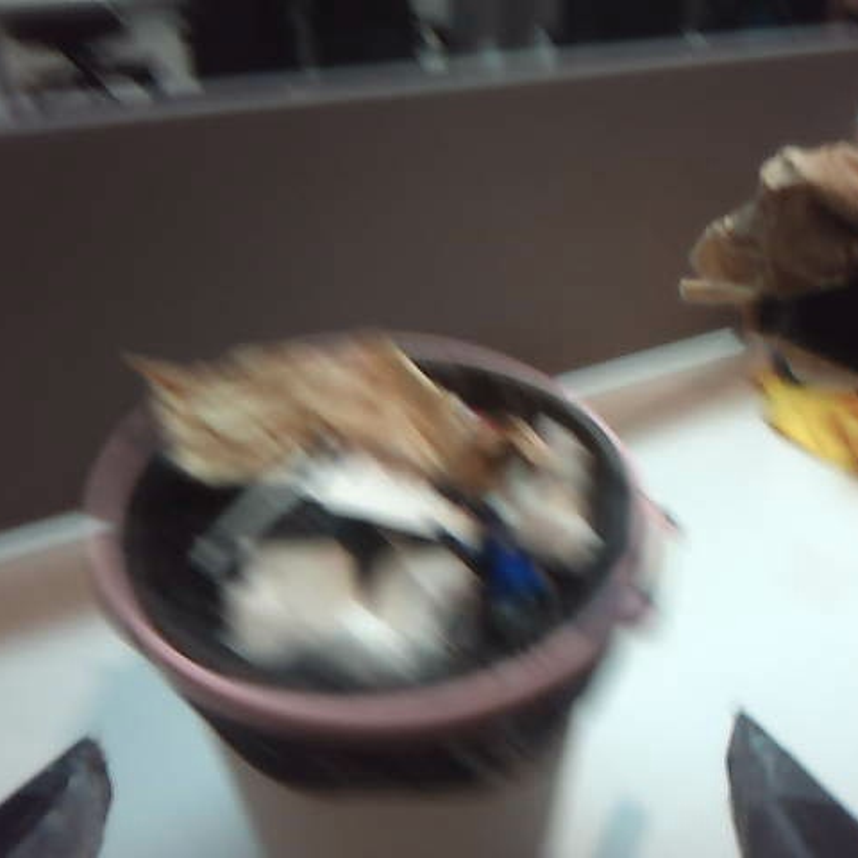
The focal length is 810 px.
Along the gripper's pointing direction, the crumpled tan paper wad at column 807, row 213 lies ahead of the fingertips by 14 cm.
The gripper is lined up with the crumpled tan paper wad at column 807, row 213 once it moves 9 cm right and 3 cm up.
